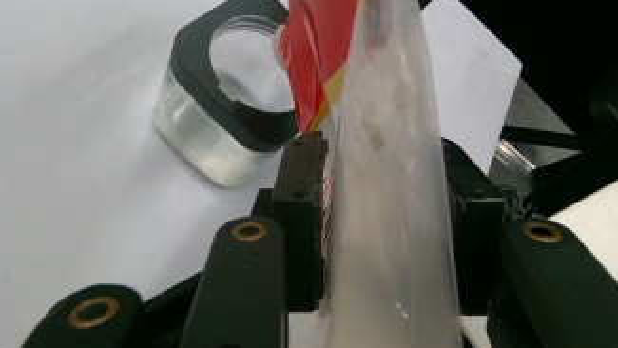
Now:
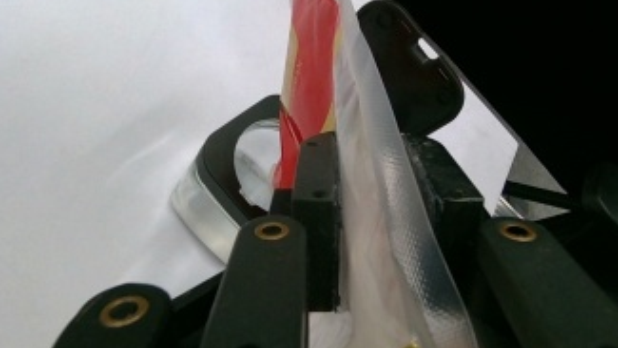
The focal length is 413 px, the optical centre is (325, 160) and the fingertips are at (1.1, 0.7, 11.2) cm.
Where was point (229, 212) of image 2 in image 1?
[211, 112]
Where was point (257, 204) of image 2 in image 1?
[240, 99]
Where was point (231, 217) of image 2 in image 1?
[214, 120]
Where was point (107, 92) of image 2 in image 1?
[75, 13]
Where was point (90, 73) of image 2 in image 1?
out of view
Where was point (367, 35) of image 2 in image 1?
out of view
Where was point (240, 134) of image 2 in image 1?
[214, 31]
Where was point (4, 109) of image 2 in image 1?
out of view
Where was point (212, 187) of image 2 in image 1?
[190, 87]
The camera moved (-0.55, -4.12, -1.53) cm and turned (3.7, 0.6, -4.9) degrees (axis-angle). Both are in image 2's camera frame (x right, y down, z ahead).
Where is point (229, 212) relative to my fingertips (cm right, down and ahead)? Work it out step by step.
Match in image 1: (211, 112)
Lens distortion: small
With the camera's turn undone = (211, 112) rotated by (-3.7, -0.6, 4.9) degrees = (210, 129)
Shift in y = 129 - 212 = -83 px
Pixels from centre = 129 - 160 = -31 px
Depth = (focal length * move down - pixels from centre * move ahead) / shift = (413 * (-4.12) - (-31) * (-1.53)) / (-83) = (-1701.56 - 47.43) / (-83) = -1748.99 / (-83) = 21.1 cm
Right of the camera = (x - centre x) * depth / focal length = (229 - 325) * 21.1 / 413 = -4.9 cm
Down from the camera = (y - centre y) * depth / focal length = (212 - 160) * 21.1 / 413 = 2.7 cm
From the fingertips = (right, down, depth) - fingertips = (-4.9, 2.7, 21.1) - (1.1, 0.7, 11.2) = (-6.0, 2.0, 9.9) cm
Between the fingers? no
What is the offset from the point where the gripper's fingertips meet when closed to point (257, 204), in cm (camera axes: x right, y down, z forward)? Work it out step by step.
Match in image 1: (240, 99)
Lens distortion: small
With the camera's turn undone = (240, 99) rotated by (-3.7, -0.6, 4.9) degrees = (241, 119)
Shift in y = 119 - 204 = -85 px
Pixels from centre = 119 - 160 = -41 px
Depth = (focal length * move down - pixels from centre * move ahead) / shift = (413 * (-4.12) - (-41) * (-1.53)) / (-85) = (-1701.56 - 62.73) / (-85) = -1764.29 / (-85) = 20.8 cm
Right of the camera = (x - centre x) * depth / focal length = (257 - 325) * 20.8 / 413 = -3.4 cm
Down from the camera = (y - centre y) * depth / focal length = (204 - 160) * 20.8 / 413 = 2.2 cm
From the fingertips = (right, down, depth) - fingertips = (-3.4, 2.2, 20.8) - (1.1, 0.7, 11.2) = (-4.5, 1.5, 9.6) cm
Between the fingers? no
